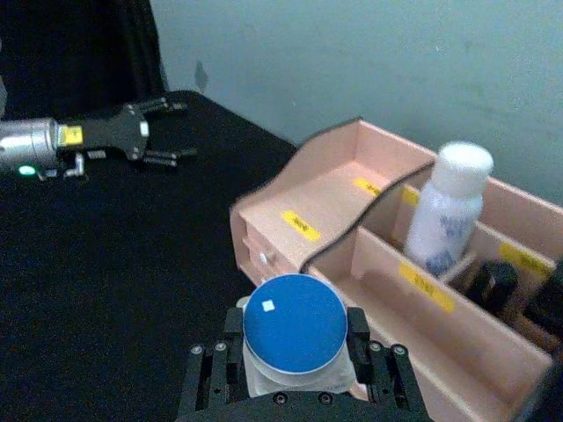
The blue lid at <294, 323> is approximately 4.5 centimetres in width.
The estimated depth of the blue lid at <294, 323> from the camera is 15.0 centimetres.
